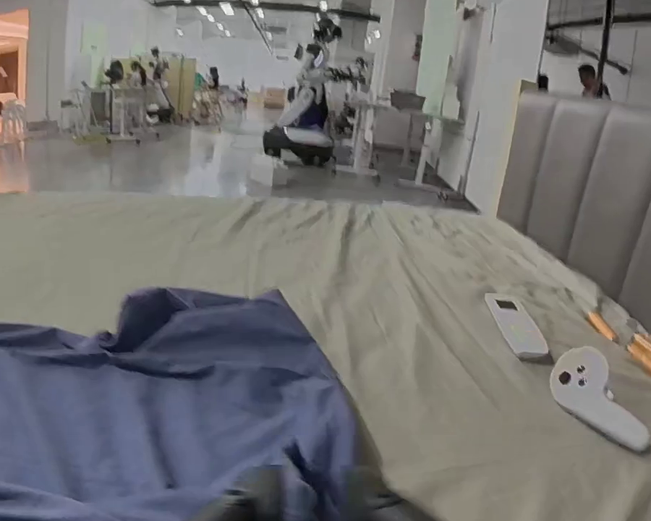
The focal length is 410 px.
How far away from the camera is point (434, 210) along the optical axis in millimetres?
1013

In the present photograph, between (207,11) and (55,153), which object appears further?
(207,11)

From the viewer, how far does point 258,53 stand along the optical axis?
20.607 feet

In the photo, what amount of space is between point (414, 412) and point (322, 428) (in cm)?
9.5

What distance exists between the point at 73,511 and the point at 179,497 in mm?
73

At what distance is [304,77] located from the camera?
12.292 ft

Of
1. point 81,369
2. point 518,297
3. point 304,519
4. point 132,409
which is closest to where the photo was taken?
point 304,519

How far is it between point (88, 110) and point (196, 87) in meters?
1.817

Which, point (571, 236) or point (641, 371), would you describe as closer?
point (641, 371)

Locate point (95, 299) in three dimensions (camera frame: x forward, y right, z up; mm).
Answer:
(444, -278, -42)

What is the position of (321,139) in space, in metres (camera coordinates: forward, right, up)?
(3.963, -0.036, 1.200)

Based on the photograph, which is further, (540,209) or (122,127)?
(122,127)

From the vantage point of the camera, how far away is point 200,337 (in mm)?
372

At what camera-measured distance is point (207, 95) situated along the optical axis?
627.0cm

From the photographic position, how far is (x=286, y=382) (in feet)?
1.146

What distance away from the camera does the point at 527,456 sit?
0.968ft

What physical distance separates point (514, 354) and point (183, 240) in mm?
517

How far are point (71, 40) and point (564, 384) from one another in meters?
7.657

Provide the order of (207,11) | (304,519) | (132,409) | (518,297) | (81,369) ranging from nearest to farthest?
(304,519)
(132,409)
(81,369)
(518,297)
(207,11)

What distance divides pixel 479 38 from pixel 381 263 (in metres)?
3.460

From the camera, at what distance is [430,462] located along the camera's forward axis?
287mm

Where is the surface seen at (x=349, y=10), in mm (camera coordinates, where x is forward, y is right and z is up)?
(6333, 419, 4351)

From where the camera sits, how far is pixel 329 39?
12.588 ft
